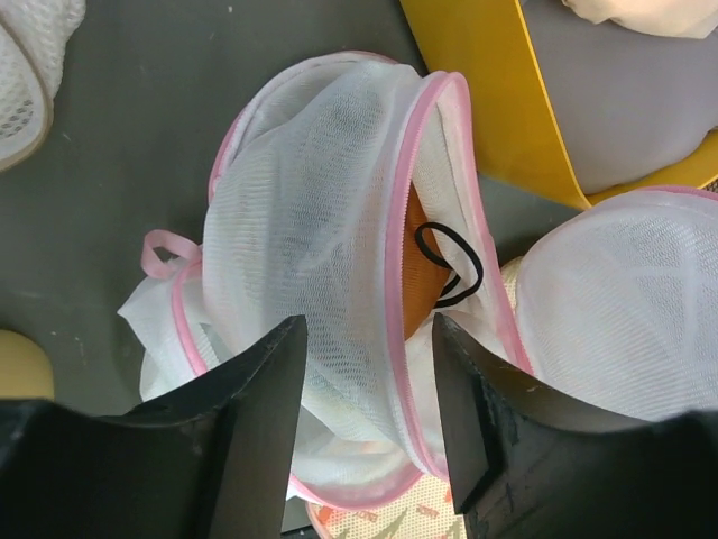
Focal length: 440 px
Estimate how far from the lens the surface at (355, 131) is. It's about 6.3 inches away.
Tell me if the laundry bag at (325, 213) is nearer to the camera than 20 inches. Yes
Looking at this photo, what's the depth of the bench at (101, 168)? About 9.5 inches.
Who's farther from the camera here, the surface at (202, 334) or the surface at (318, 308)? Looks like the surface at (202, 334).
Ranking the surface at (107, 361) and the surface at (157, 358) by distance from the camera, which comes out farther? It's the surface at (107, 361).
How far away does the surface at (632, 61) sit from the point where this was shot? 9.3 inches or so.
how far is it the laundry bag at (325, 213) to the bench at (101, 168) Around 6.2 inches.
